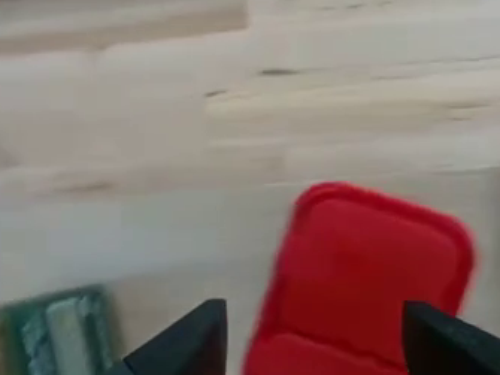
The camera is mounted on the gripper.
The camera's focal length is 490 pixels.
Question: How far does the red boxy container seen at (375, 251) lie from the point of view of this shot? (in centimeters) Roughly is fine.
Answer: Approximately 12 cm.

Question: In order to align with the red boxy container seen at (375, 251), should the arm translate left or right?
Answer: My answer: right.

